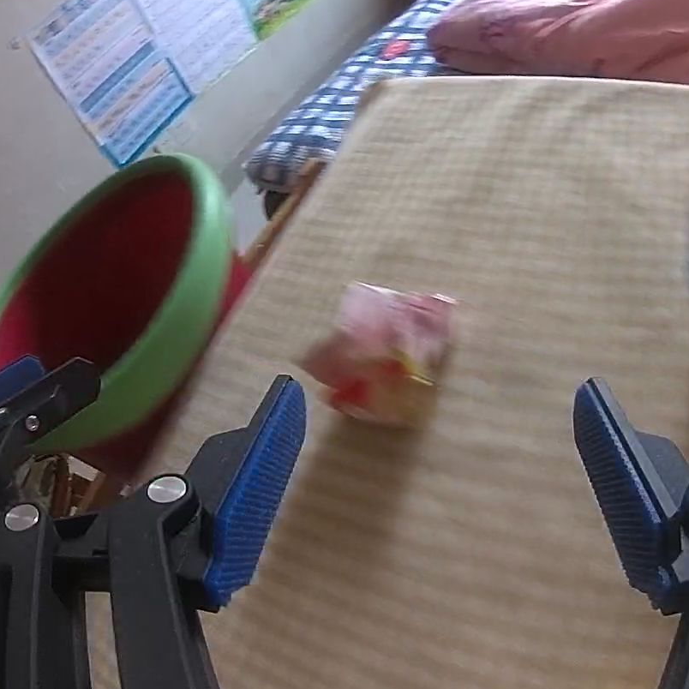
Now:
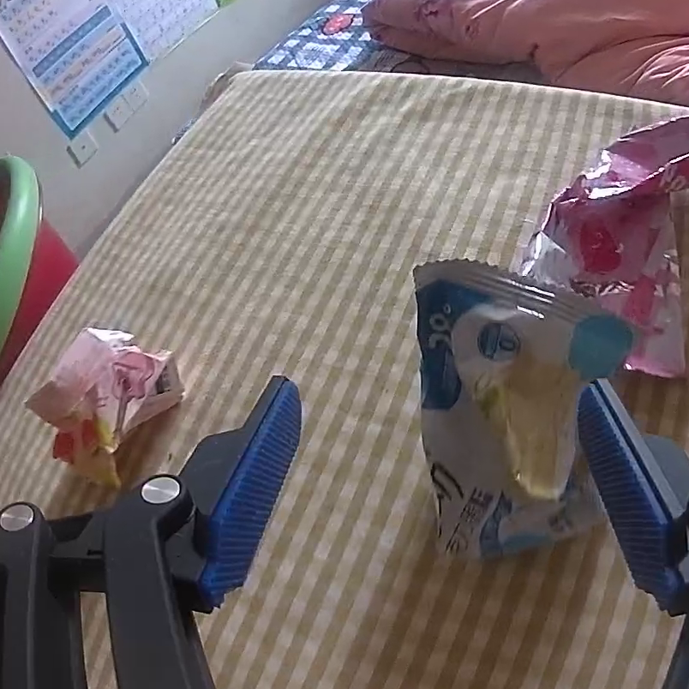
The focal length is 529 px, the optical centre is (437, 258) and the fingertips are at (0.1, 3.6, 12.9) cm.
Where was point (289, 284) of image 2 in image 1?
[529, 239]
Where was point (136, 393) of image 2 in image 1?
[437, 332]
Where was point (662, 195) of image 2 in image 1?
out of view
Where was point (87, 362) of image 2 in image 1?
[371, 310]
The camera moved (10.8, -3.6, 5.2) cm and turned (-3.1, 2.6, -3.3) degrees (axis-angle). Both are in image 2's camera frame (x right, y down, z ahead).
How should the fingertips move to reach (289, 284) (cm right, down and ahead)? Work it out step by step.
Same point in image 1: (529, 239)
Lens distortion: small
Corrected for the turn = (529, 239) rotated by (3.1, -2.6, 3.3) degrees = (506, 215)
Parallax in x = 506 - 289 = 217 px
Pixels from centre = 506 - 437 = 69 px
Depth = (focal length * move right - pixels from centre * move ahead) / parallax = (529 * 10.8 - 69 * 5.2) / 217 = (5713.2 - 358.8) / 217 = 5354.4 / 217 = 24.7 cm
Right of the camera: about -7.1 cm
Down from the camera: about 1.2 cm
Offset = (right, down, depth) - fingertips = (-7.1, 1.2, 24.7) - (0.1, 3.6, 12.9) = (-7.2, -2.4, 11.8) cm
Would the fingertips close on that exact spot? no
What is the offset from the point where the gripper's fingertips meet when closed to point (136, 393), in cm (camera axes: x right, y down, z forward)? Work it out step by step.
Same point in image 1: (437, 332)
Lens distortion: too large to triangulate
Depth by eye: about 18.6 cm
Right of the camera: about -12.3 cm
Down from the camera: about 5.5 cm
Offset = (right, down, depth) - fingertips = (-12.3, 5.5, 18.6) - (0.1, 3.6, 12.9) = (-12.4, 1.9, 5.7) cm
Would the fingertips close on that exact spot? no
